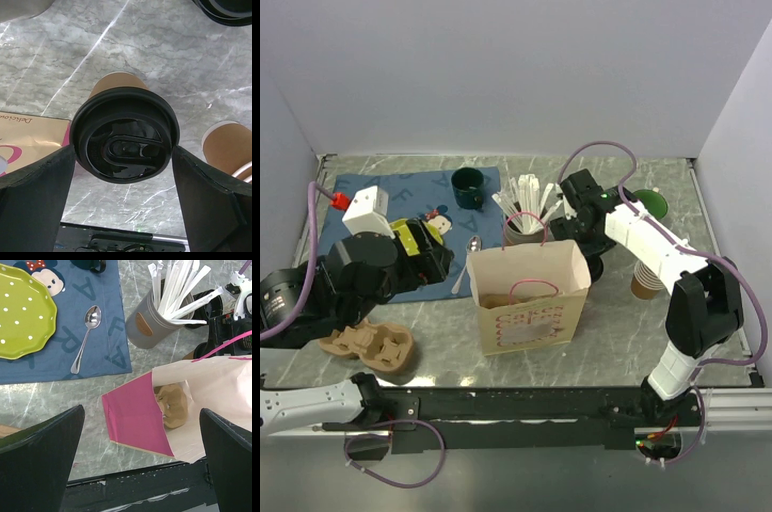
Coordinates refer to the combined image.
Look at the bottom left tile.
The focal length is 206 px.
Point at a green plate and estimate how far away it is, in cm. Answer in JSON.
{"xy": [10, 312], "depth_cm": 41.4}
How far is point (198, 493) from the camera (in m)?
0.555
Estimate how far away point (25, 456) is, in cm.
7.9
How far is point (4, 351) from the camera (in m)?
0.399
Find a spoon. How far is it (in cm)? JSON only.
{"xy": [87, 333], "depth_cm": 48.4}
